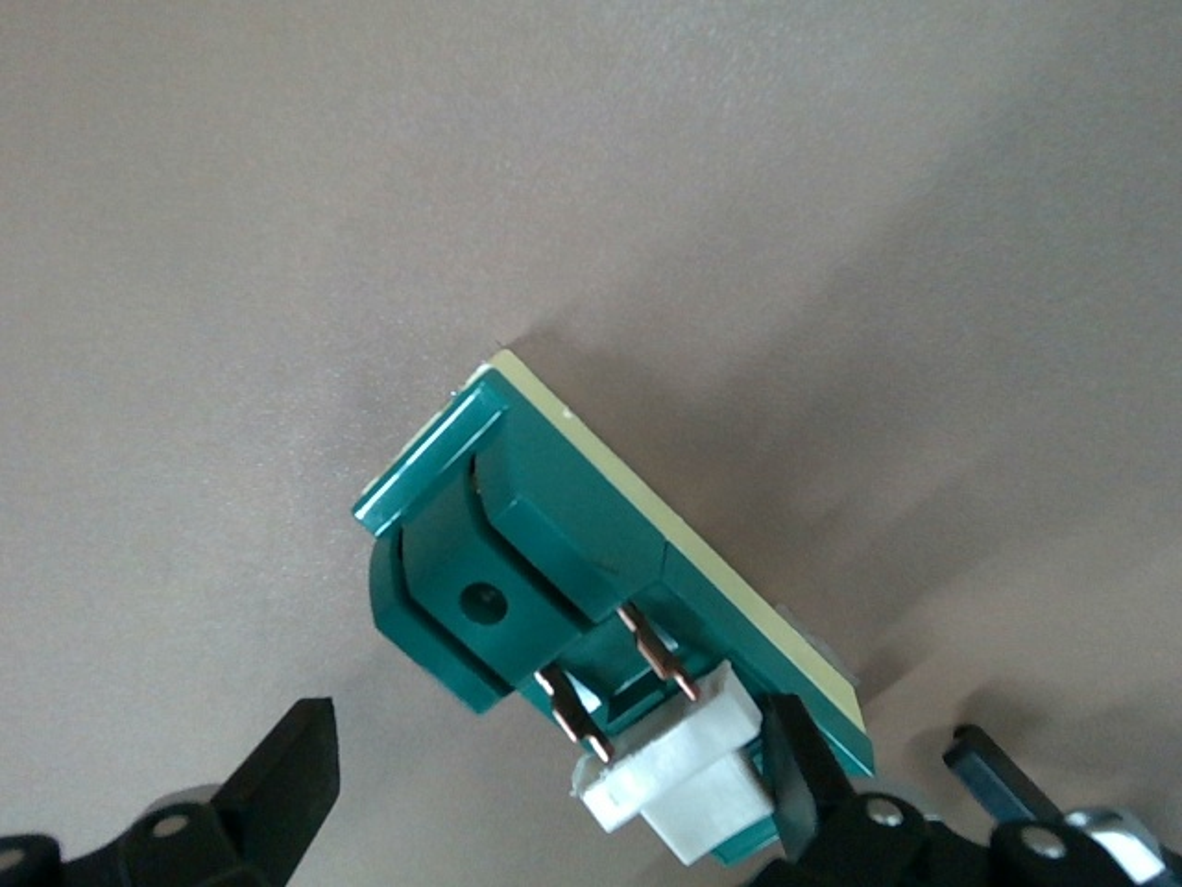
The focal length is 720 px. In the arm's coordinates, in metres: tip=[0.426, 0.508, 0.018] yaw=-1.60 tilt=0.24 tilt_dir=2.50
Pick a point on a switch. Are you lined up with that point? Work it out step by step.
Switch: at (556, 536)
Going straight down, the gripper lands at: (563, 655)
Error right in the image ≈ 0.008 m
Error up in the image ≈ 0.056 m
Image right, in the arm's axes = (cos(yaw), sin(yaw)) = (cos(-1.60), sin(-1.60)) = (-0.029, -1.000)
Image up, in the arm's axes = (-sin(yaw), cos(yaw)) = (1.000, -0.029)
Move = error right × image right + error up × image up = 0.008 × (-0.029, -1.000) + 0.056 × (1.000, -0.029) = (0.056, -0.010) m
Goal = tip + move = (0.426, 0.508) + (0.056, -0.010) = (0.482, 0.498) m
Distance to move = √(0.056² + (-0.010)²) = 0.057 m
Lined up (within 0.02 m)? 0.057 ≥ 0.02, so no
